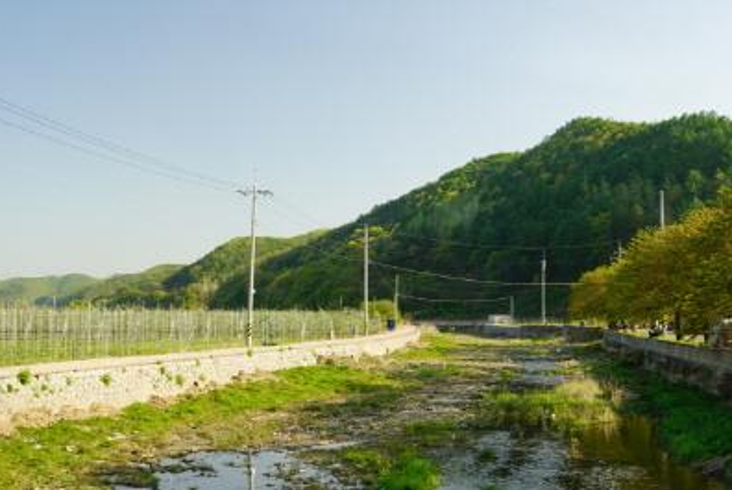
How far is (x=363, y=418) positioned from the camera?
34.8m

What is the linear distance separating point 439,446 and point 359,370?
28992mm

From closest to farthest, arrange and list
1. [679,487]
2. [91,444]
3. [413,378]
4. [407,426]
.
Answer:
1. [679,487]
2. [91,444]
3. [407,426]
4. [413,378]

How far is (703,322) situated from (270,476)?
32.1 meters

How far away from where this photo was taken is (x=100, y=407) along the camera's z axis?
97.4 ft

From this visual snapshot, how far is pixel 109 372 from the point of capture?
30960mm

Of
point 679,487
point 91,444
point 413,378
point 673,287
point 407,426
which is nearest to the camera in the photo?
point 679,487

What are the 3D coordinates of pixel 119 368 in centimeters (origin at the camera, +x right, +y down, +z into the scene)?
(-995, 507, 3158)

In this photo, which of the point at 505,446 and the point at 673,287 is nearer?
the point at 505,446

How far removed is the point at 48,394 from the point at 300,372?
22.4 m

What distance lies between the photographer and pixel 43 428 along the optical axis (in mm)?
25786

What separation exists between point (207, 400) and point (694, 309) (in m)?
25.3

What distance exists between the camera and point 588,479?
2148 centimetres

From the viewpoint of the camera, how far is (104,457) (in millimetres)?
24229

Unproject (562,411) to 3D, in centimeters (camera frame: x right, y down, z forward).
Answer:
(915, 774, 3419)

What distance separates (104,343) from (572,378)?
1185 inches

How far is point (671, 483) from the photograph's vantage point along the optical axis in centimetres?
2077

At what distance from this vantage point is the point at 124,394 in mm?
31506

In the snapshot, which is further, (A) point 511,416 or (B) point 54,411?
(A) point 511,416

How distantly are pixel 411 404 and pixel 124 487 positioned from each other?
21397mm

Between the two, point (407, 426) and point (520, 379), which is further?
point (520, 379)

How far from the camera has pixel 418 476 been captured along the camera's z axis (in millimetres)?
21099

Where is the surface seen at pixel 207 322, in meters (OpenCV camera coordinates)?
(-11.87, 5.95, 58.51)
